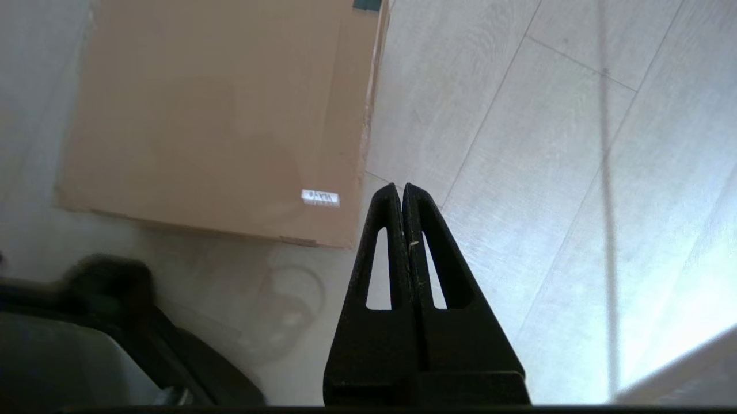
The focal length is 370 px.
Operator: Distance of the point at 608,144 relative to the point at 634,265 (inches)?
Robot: 8
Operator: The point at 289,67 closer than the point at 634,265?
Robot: Yep
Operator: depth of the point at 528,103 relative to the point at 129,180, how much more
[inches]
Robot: 7
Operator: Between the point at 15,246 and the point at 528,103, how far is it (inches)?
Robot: 34
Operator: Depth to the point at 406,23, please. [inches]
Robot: 23
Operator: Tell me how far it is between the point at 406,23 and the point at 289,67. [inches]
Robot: 9
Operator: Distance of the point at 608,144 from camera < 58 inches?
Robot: Yep
